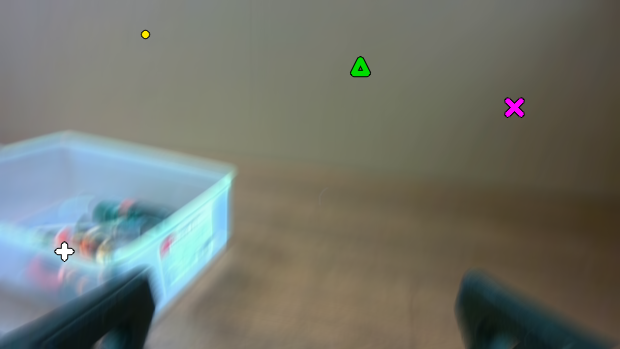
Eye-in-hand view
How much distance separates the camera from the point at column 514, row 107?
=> 537 mm
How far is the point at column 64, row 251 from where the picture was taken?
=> 251 mm
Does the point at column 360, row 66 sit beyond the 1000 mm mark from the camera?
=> no
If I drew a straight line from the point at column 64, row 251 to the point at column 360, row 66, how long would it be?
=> 485 mm
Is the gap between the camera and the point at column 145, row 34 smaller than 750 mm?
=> yes
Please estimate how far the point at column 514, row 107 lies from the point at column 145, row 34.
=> 685 mm
